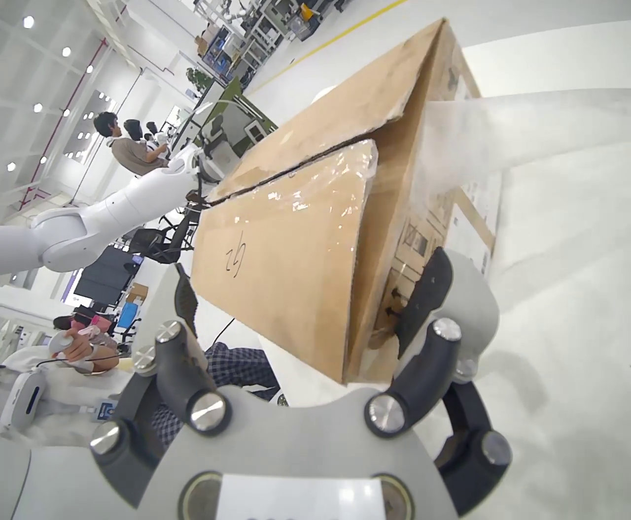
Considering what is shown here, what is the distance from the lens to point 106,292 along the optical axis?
406.0 centimetres

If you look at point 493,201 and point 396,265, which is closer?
point 396,265

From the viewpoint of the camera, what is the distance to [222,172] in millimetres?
396

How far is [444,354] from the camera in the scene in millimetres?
64

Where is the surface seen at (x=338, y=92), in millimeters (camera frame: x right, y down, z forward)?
(27, -140, 207)

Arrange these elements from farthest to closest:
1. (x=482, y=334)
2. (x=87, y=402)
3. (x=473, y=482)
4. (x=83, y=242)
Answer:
(x=87, y=402) → (x=83, y=242) → (x=482, y=334) → (x=473, y=482)

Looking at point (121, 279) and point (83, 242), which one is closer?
point (83, 242)

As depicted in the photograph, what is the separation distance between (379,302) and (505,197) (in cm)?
20.7

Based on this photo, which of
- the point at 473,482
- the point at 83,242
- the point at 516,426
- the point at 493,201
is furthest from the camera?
the point at 83,242

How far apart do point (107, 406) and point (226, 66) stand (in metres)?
5.76

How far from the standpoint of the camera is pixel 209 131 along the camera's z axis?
339mm

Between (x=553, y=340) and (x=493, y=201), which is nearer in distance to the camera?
(x=553, y=340)

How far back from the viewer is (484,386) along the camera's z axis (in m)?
0.18

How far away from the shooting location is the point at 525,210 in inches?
7.94

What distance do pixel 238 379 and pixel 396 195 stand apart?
2.743 ft

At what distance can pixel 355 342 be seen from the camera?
106 millimetres

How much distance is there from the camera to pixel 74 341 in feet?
2.37

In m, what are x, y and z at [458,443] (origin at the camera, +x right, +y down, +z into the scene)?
(0.042, 0.055, 0.061)

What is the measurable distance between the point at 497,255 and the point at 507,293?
1.44 inches

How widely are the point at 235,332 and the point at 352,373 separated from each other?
165.3cm

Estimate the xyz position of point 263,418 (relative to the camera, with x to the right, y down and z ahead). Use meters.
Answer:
(-0.011, 0.041, 0.054)

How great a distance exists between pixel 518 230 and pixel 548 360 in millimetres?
109

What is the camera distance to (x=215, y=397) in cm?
5.7
